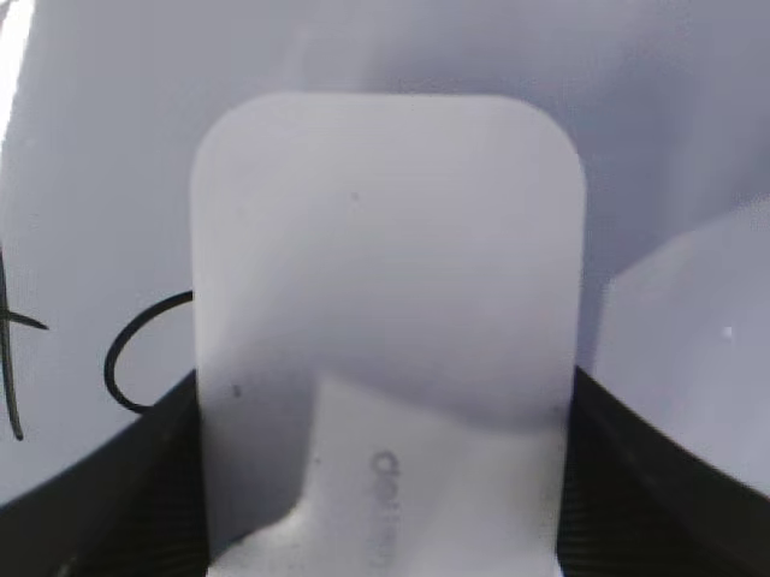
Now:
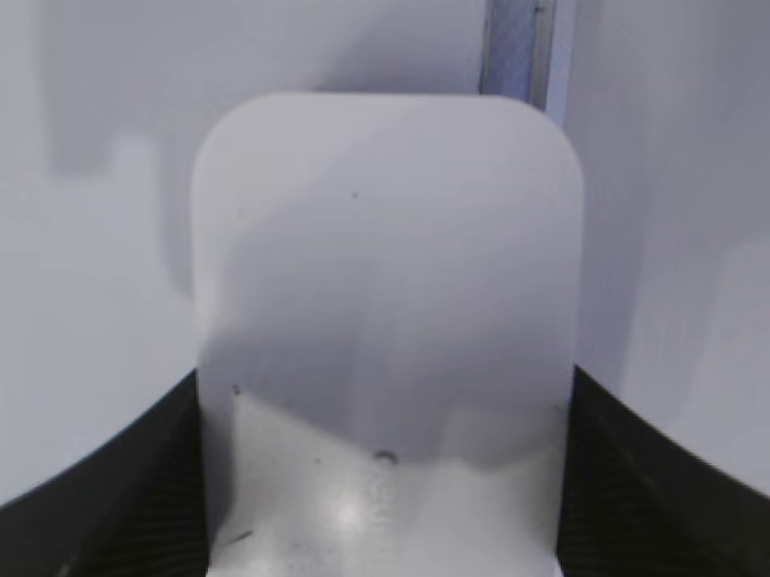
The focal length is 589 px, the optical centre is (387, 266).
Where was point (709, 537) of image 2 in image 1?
on the gripper
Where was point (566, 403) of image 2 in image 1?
on the gripper
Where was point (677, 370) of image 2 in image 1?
out of view
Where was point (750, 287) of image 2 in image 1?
out of view
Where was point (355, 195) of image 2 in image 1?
moved
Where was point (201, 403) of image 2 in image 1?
on the gripper
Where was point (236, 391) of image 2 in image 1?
moved
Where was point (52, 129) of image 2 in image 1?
out of view
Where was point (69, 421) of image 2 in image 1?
out of view
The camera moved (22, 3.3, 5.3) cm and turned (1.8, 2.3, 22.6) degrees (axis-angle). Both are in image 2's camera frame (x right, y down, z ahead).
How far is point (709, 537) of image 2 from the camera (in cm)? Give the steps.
Match in image 1: it moves with the camera, so can't triangulate
Depth by eye ≈ 6.2 cm
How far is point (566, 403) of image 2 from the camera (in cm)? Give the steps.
Match in image 1: it moves with the camera, so can't triangulate
Depth by eye ≈ 9.8 cm
